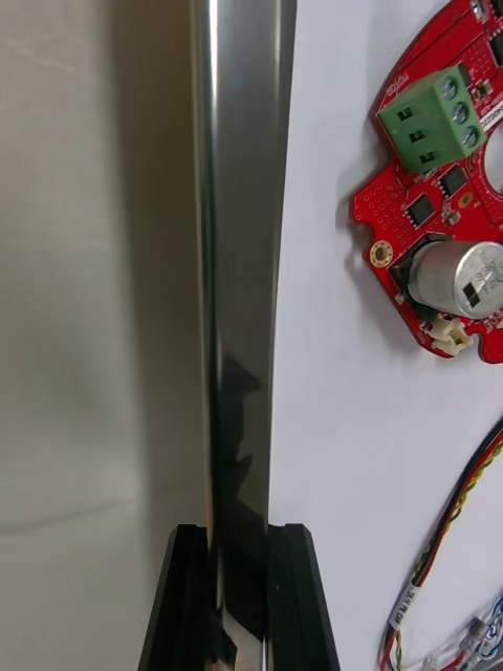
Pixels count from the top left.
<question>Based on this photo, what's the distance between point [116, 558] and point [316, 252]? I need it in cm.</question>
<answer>10.4 centimeters</answer>
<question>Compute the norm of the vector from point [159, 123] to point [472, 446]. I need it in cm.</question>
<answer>16.4 centimeters</answer>
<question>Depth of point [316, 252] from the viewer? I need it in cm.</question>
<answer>11.1 centimeters</answer>
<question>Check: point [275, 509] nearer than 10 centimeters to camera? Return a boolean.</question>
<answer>False</answer>
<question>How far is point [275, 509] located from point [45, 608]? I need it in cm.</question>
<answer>7.4 centimeters</answer>
